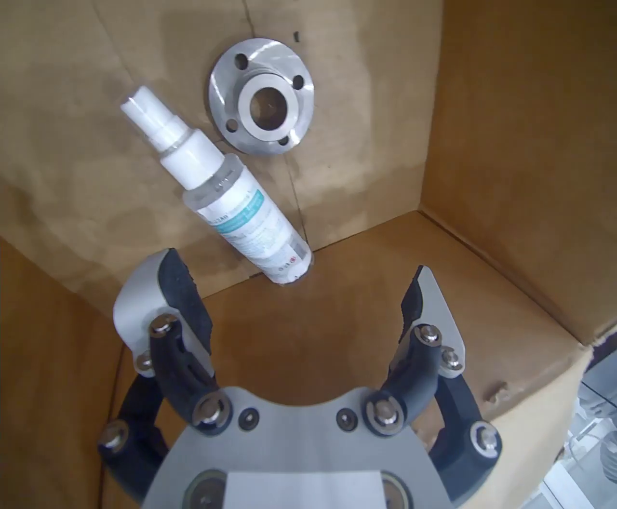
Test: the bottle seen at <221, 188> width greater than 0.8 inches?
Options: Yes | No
Yes
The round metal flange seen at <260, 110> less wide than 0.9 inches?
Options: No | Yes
No
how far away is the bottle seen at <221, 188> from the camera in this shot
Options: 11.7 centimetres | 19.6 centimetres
11.7 centimetres
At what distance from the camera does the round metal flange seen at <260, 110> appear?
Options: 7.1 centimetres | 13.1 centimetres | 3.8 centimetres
13.1 centimetres
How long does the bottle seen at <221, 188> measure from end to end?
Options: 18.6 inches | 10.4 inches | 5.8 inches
5.8 inches
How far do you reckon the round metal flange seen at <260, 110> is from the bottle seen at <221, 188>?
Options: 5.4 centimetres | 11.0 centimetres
5.4 centimetres
